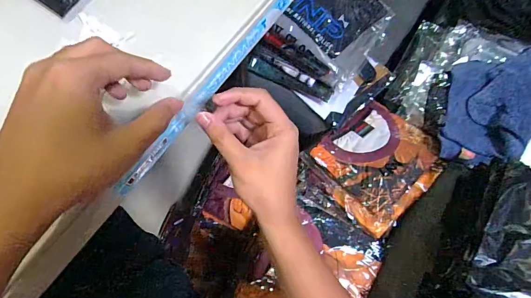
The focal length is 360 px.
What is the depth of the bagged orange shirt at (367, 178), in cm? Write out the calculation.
Edges: (413, 125), (337, 204)
Real size ≈ 21.7 cm
Size in pixels = √((413 - 337)² + (204 - 125)²) = 110 px
Distance from the camera = focal length · real size / size in pixels = 360 · 21.7 / 110 = 71.0 cm
